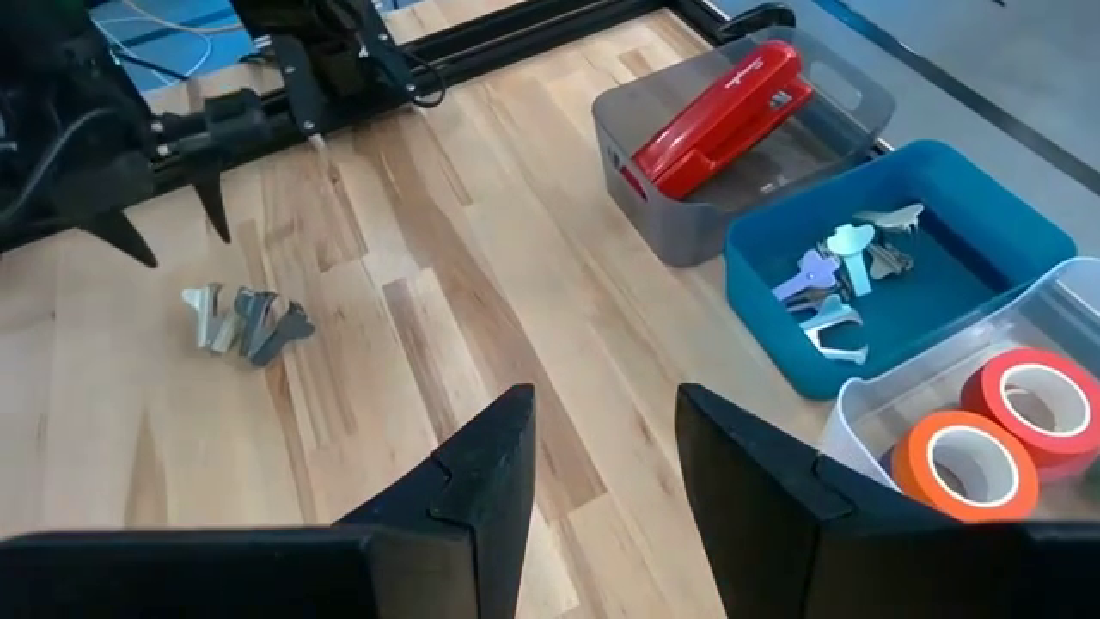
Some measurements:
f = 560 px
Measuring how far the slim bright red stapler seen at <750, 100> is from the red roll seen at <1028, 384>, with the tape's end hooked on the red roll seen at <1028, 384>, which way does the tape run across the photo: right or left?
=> left
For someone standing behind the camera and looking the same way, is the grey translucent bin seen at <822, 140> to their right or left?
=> right
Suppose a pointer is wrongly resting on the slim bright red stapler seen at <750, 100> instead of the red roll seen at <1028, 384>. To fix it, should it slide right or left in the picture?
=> right
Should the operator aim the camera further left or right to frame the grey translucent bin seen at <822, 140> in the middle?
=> right
